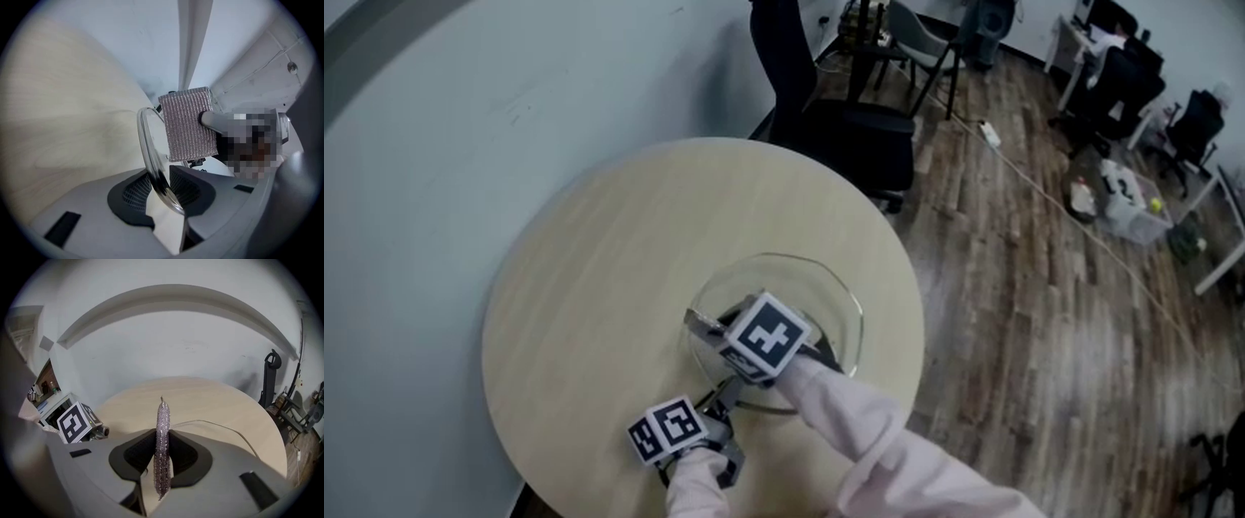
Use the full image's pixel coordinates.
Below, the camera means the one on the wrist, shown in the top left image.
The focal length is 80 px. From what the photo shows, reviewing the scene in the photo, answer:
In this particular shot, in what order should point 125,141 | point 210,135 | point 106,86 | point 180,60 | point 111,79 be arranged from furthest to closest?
1. point 180,60
2. point 111,79
3. point 106,86
4. point 125,141
5. point 210,135

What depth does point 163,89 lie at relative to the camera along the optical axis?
140.9cm

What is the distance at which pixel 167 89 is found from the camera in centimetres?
146.2

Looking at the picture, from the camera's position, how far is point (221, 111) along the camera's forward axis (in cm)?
309.6

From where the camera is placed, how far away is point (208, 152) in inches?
4.91

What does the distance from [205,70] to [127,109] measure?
1.522 metres

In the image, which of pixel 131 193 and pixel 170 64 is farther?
pixel 170 64

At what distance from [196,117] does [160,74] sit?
106.9 centimetres

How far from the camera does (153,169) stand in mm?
87

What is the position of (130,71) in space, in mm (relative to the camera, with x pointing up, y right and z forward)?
(548, -302, 626)

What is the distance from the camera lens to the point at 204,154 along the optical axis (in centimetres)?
12.6

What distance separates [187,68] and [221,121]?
1362 mm

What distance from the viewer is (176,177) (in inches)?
3.28

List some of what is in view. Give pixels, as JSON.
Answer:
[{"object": "glass pot lid", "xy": [147, 147]}]

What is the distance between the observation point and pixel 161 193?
77 millimetres

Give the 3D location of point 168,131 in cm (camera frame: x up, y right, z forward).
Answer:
(-0.6, 1.3, 13.4)

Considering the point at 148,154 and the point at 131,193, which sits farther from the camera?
the point at 148,154

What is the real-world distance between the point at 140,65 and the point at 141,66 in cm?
2.3
